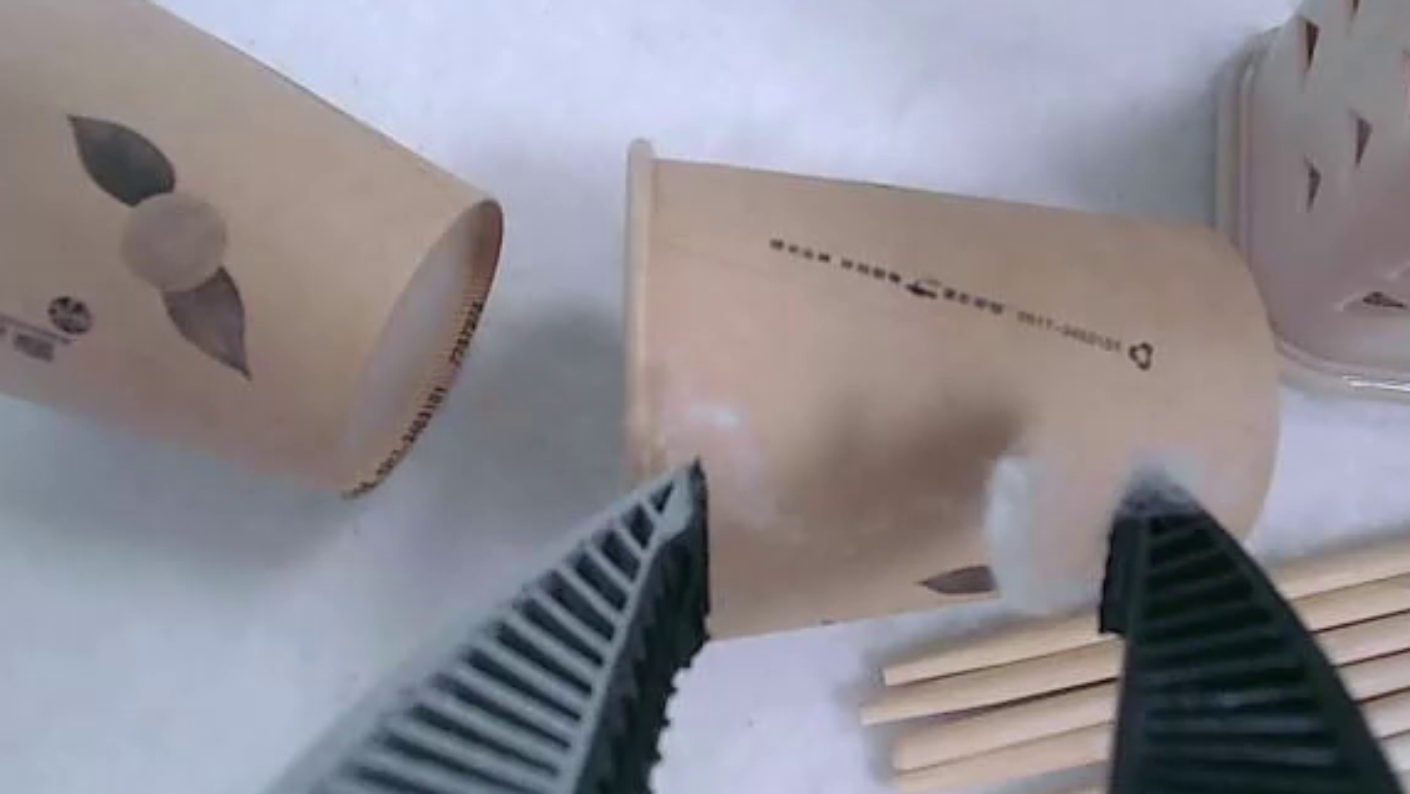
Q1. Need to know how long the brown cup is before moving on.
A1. 83 millimetres

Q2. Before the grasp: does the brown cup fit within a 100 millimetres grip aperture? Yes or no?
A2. yes

